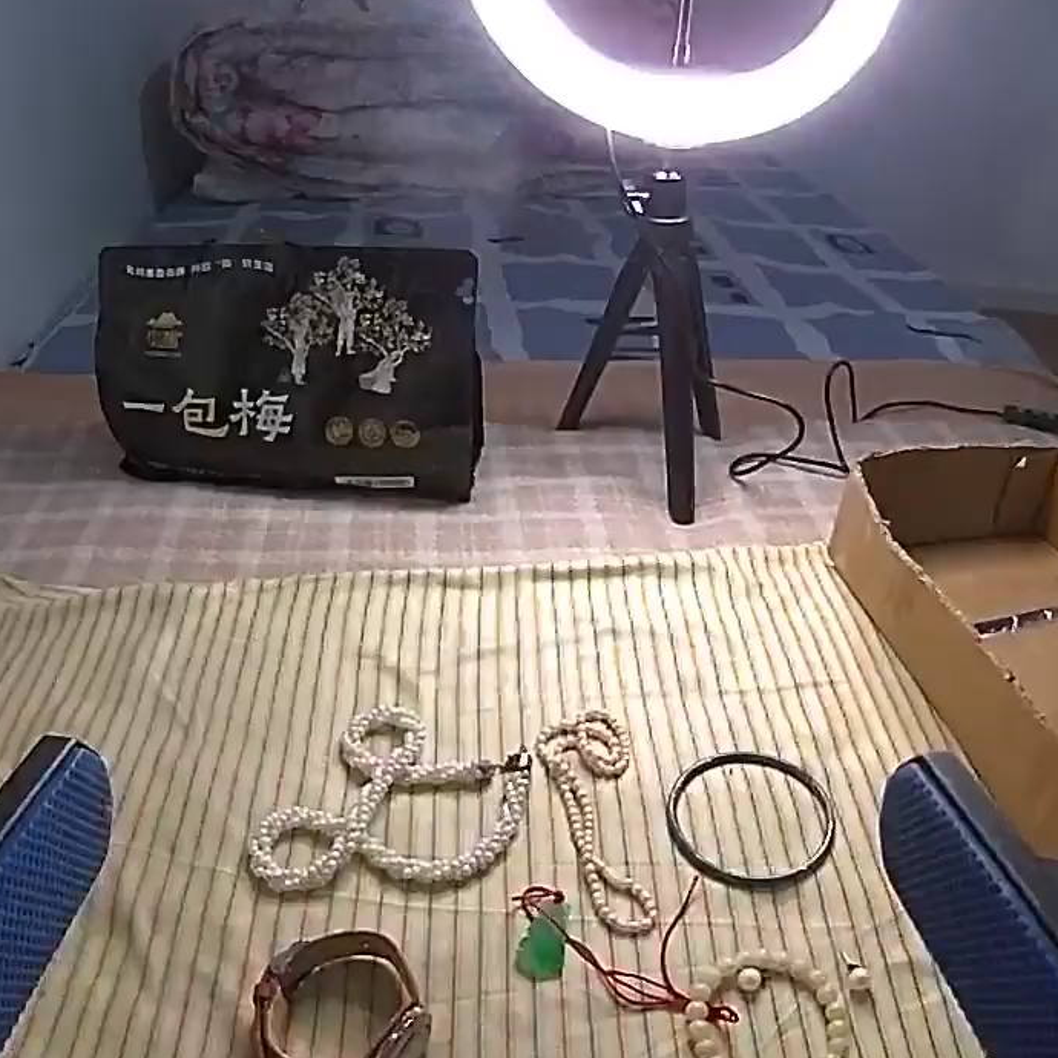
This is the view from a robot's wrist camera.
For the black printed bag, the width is 0.14 meters.
